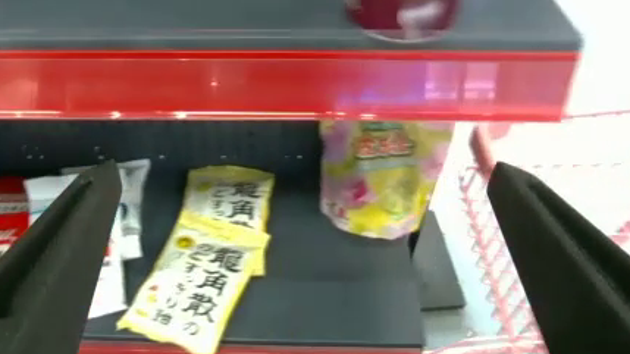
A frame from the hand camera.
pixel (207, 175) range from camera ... 74.0 centimetres.
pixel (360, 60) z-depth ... 27.6 centimetres.
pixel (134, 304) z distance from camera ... 57.9 centimetres.
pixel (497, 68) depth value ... 28.0 centimetres.
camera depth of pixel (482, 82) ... 28.4 centimetres.
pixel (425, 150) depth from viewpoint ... 63.5 centimetres.
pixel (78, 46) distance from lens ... 26.5 centimetres.
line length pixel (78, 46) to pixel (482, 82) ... 23.1 centimetres.
